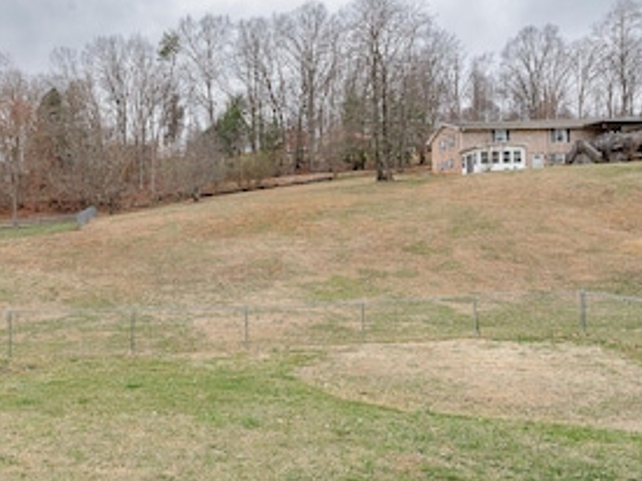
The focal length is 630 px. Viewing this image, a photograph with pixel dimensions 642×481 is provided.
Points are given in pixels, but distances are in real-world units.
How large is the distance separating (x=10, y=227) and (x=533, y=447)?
43.7 m

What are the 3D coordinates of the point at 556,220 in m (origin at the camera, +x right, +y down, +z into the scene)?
(11.23, -0.99, 34.38)

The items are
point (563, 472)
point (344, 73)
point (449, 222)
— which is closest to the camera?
point (563, 472)

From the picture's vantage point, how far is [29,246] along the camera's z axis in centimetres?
3092

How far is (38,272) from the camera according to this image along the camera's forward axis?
25722 millimetres

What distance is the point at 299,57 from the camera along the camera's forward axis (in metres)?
70.0

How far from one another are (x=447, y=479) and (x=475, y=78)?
8297cm

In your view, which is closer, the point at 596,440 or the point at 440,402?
the point at 596,440

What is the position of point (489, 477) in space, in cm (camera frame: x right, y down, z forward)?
(169, 251, 719)

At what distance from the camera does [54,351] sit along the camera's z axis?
14719 millimetres

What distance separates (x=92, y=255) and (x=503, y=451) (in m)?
24.9

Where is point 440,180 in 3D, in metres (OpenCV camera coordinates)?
(8.08, -4.32, 48.36)

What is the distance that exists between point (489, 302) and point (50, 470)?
1857 centimetres

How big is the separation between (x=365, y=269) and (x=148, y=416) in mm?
18825

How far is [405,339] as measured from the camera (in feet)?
55.7

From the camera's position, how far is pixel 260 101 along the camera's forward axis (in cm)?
7103

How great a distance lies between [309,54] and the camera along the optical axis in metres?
69.7

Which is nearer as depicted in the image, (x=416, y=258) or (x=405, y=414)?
(x=405, y=414)

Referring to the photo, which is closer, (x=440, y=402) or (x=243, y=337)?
(x=440, y=402)

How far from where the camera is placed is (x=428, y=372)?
41.9 feet

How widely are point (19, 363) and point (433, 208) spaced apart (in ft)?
91.9

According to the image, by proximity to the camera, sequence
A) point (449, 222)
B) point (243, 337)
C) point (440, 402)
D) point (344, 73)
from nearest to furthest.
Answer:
point (440, 402), point (243, 337), point (449, 222), point (344, 73)

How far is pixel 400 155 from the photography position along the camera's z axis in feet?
223
